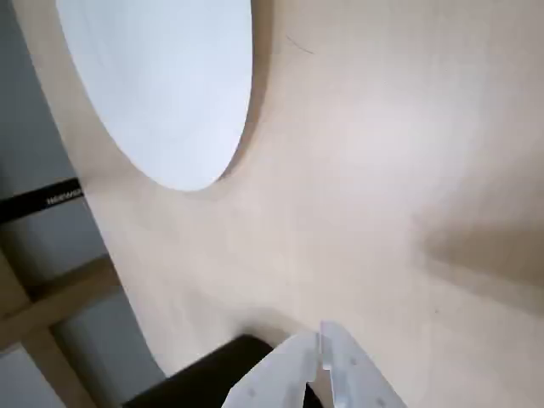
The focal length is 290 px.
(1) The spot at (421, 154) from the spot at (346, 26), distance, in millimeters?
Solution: 50 millimeters
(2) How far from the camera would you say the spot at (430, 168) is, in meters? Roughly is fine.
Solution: 0.10 meters
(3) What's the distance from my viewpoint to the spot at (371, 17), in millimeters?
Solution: 94 millimeters
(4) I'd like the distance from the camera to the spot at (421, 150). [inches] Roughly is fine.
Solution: 4 inches
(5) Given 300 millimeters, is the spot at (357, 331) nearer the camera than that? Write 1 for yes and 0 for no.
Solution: 1
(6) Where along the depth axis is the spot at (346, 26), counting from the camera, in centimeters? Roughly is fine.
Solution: 10 centimeters
